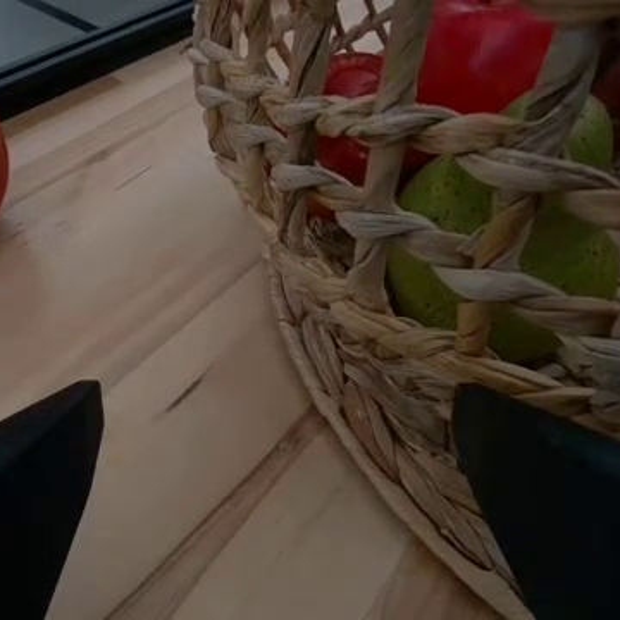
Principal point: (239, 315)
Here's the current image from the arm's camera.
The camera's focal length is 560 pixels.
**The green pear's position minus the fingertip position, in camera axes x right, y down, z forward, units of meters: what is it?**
(0.077, -0.036, 0.036)

